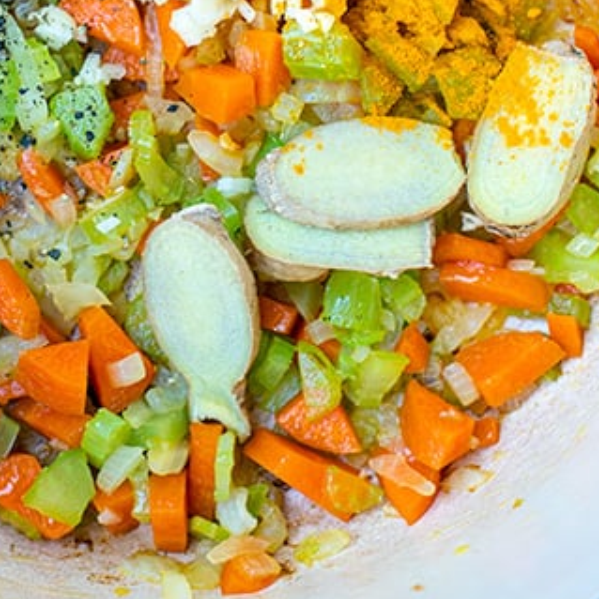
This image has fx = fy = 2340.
For a two-finger grasp, how wide is the diced carrot near x=310, y=474? Measure in cm.
Answer:
About 0.8cm
What's the camera's distance to the diced carrot near x=310, y=474? Measure in cm.
Answer:
About 43.9cm
How long would the diced carrot near x=310, y=474 be if I held it up to a ruler? Measure in cm.
Answer:
About 2.6cm
